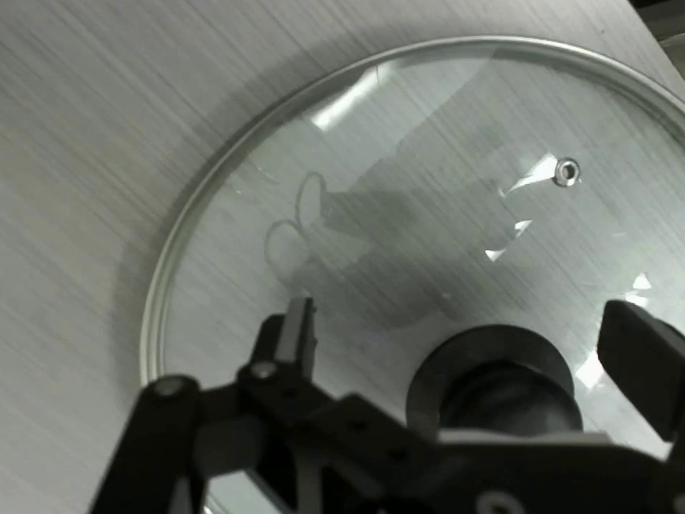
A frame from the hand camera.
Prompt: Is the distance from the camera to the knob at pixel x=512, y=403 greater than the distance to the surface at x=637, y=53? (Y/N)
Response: N

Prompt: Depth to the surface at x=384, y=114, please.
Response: 195 mm

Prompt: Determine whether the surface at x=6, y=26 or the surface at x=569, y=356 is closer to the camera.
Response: The surface at x=6, y=26

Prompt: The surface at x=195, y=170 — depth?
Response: 197 mm

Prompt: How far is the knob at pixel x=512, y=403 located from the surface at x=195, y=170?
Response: 138 mm

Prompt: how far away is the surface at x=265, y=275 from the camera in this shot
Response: 208 mm

